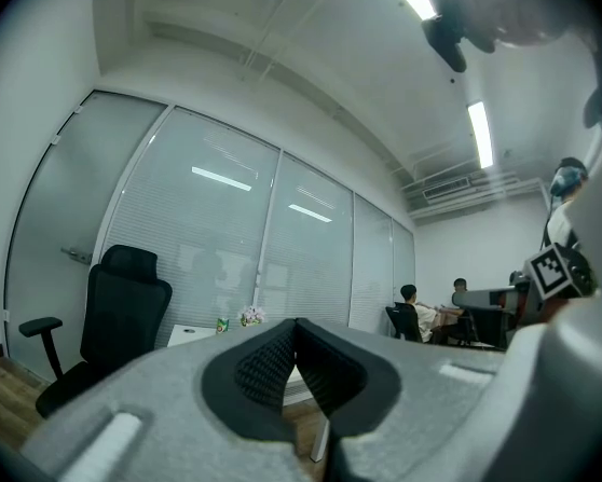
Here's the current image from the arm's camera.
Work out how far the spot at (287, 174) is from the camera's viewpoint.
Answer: Depth: 1.50 metres.
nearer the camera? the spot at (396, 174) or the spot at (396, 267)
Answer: Going with the spot at (396, 267).
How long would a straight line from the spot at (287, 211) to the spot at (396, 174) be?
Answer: The distance is about 3.01 metres.
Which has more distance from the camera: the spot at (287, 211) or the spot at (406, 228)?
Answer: Probably the spot at (406, 228).
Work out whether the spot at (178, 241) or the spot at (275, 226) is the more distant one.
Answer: The spot at (275, 226).
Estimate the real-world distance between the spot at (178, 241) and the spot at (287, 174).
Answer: Roughly 1.10 metres in a straight line.
